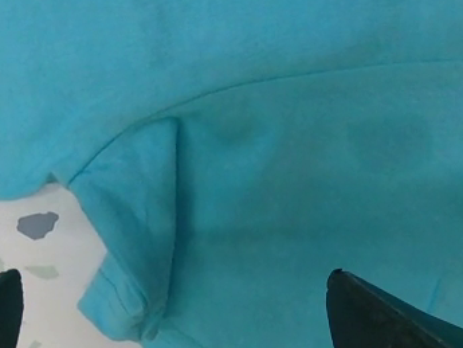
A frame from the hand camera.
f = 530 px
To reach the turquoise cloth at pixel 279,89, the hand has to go right.
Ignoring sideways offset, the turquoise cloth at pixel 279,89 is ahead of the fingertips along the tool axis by 2.5 in.
